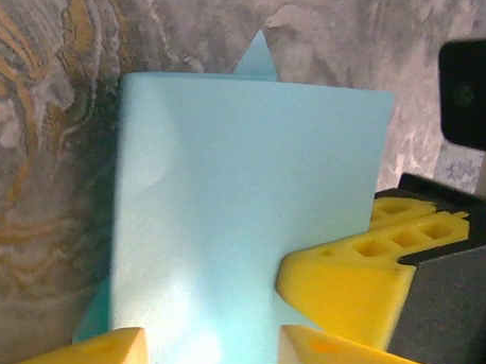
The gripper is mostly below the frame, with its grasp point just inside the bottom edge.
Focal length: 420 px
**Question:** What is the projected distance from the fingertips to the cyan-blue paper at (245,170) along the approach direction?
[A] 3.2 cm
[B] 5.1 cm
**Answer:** A

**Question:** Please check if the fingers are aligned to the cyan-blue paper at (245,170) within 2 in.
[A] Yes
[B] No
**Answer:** A

